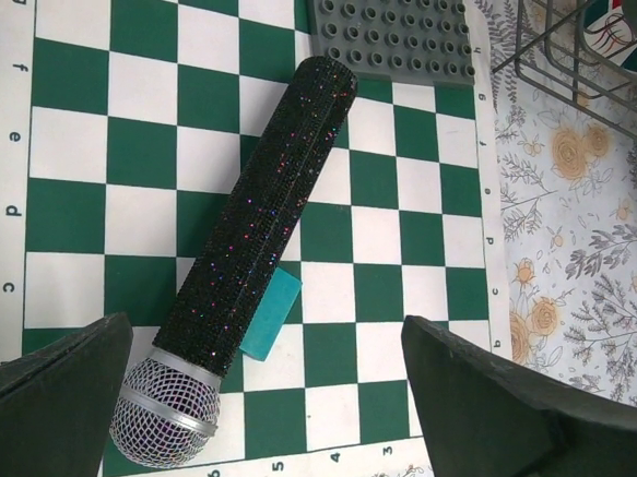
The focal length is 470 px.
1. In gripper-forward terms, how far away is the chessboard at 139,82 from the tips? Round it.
about 16 centimetres
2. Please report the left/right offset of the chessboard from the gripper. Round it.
left: 7 centimetres
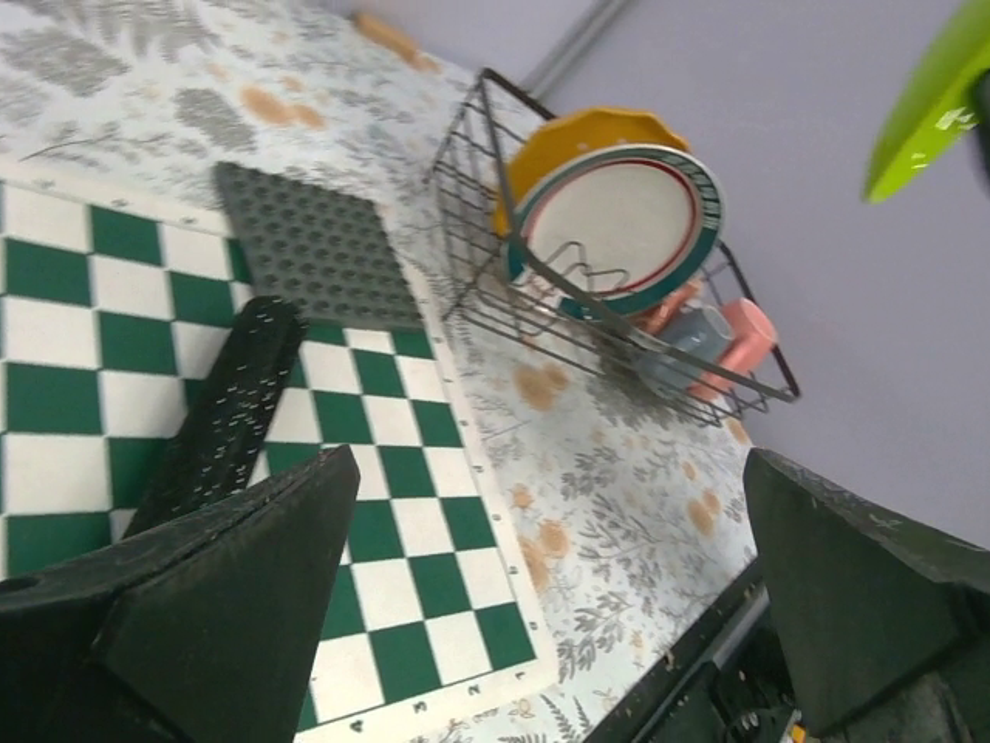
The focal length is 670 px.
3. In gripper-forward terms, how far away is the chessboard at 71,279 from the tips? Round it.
about 17 centimetres
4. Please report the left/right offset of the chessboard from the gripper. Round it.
left: 25 centimetres
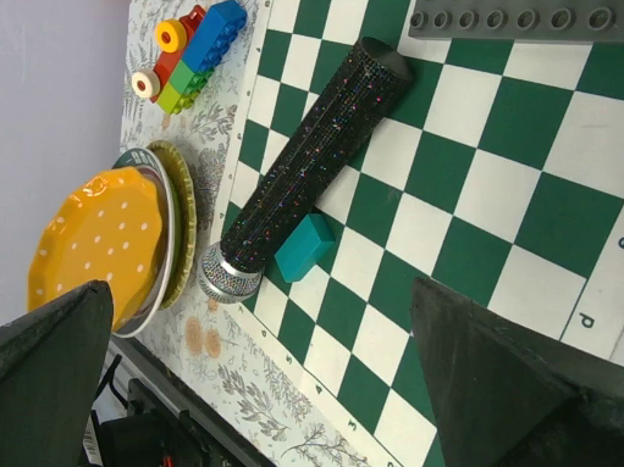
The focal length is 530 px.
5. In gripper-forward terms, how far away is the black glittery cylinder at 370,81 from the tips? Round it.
about 16 centimetres
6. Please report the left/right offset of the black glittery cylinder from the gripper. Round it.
right: 6 centimetres
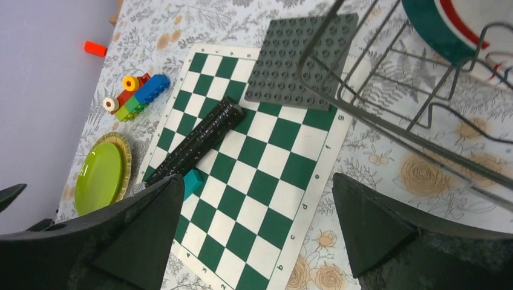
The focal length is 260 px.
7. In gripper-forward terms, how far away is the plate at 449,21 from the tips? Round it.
about 13 centimetres
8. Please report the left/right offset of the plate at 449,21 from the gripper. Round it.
right: 15 centimetres
